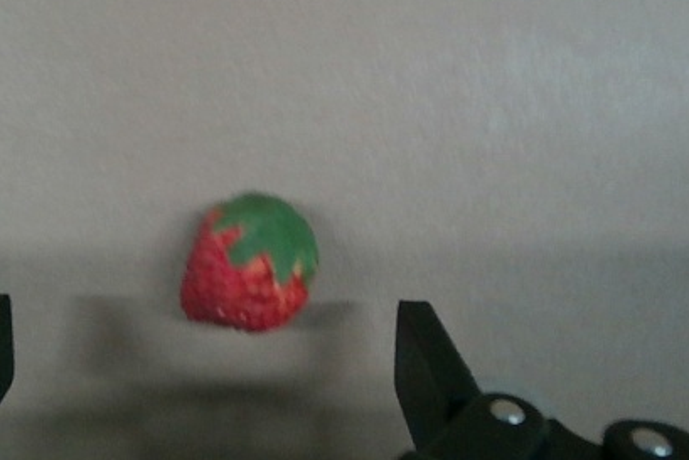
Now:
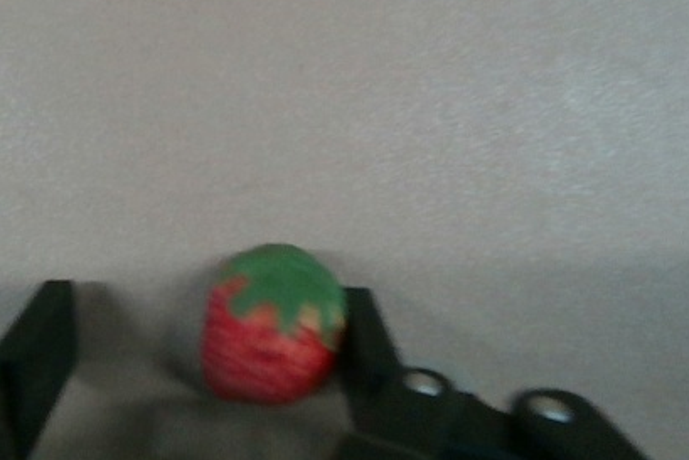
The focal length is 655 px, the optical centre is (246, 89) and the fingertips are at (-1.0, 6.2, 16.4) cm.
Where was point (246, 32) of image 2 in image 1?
out of view
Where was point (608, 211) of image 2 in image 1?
[540, 168]
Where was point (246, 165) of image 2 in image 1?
[219, 112]
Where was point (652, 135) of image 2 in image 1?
[580, 99]
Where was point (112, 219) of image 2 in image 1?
[94, 156]
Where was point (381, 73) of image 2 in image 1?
[344, 34]
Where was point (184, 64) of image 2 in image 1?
[165, 19]
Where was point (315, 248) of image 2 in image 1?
[283, 192]
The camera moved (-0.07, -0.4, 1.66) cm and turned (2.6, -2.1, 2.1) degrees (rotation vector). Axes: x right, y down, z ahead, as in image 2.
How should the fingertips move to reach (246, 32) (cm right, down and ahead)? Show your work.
Same point in image 1: out of view, so can't triangulate
Depth by eye ≈ 16.7 cm
Right of the camera = (x - centre x) · depth / focal length = (246 - 246) · 16.7 / 655 = 0.0 cm
Down from the camera = (y - centre y) · depth / focal length = (32 - 89) · 16.7 / 655 = -1.5 cm
Offset = (right, down, depth) - fingertips = (0.0, -1.5, 16.7) - (-1.0, 6.2, 16.4) = (1.0, -7.7, 0.3) cm
If I closed now, would that point be between the fingertips? no
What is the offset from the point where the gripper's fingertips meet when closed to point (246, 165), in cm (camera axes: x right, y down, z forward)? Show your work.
Same point in image 1: (219, 112)
Lens distortion: small
With the camera's turn undone = (219, 112) rotated by (-2.6, 2.1, -2.1) degrees = (244, 142)
Shift in y = 142 - 165 = -23 px
Pixels from centre = 142 - 89 = 53 px
Depth = (focal length · move down - pixels from centre · move ahead) / shift = (655 · (-0.4) - 53 · 1.66) / (-23) = (-262 - 87.98) / (-23) = -349.98 / (-23) = 15.2 cm
Right of the camera = (x - centre x) · depth / focal length = (246 - 246) · 15.2 / 655 = 0.0 cm
Down from the camera = (y - centre y) · depth / focal length = (165 - 89) · 15.2 / 655 = 1.8 cm
Offset = (right, down, depth) - fingertips = (0.0, 1.8, 15.2) - (-1.0, 6.2, 16.4) = (1.0, -4.4, -1.2) cm
If I closed now, would that point be between the fingertips? no
